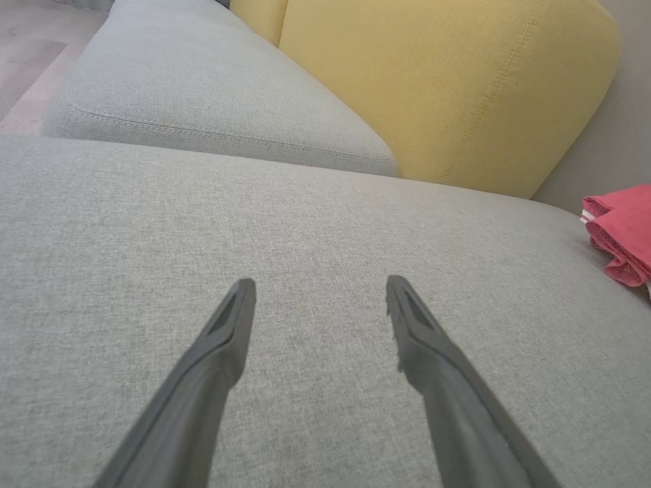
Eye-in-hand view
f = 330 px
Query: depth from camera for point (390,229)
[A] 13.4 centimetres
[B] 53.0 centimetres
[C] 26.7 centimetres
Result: C
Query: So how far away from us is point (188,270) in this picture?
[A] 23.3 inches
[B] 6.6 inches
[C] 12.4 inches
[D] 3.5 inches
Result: B
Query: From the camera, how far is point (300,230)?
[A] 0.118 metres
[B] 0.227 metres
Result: B
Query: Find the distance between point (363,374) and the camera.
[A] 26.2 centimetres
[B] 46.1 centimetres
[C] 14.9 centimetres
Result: C
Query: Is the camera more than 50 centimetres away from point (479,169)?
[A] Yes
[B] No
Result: A
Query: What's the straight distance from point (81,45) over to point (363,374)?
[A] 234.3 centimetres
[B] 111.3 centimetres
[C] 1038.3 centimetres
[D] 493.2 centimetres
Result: A
